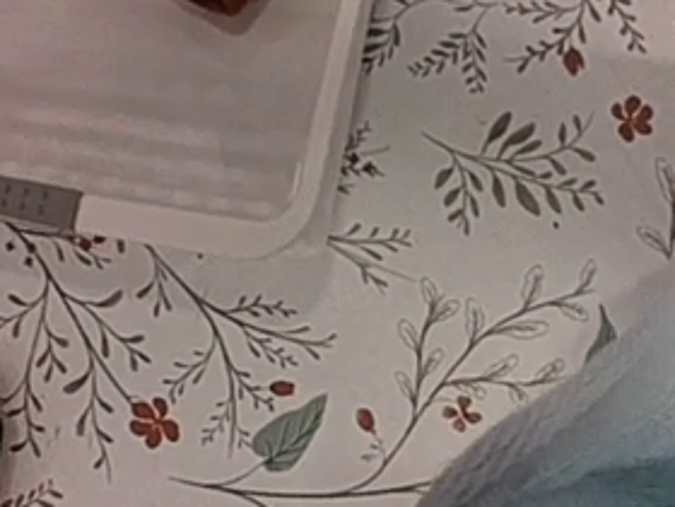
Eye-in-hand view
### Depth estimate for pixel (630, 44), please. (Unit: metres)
0.292 meters

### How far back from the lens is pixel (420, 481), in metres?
0.277 meters

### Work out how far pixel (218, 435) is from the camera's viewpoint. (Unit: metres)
0.287 meters

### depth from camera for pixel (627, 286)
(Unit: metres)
0.278 meters

